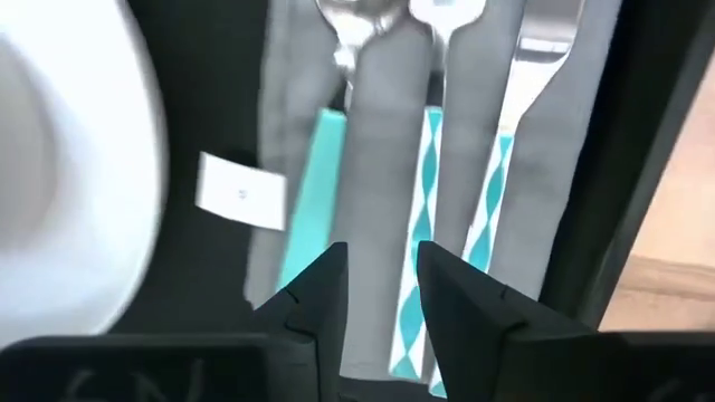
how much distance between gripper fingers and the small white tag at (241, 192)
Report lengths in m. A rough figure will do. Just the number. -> 0.08
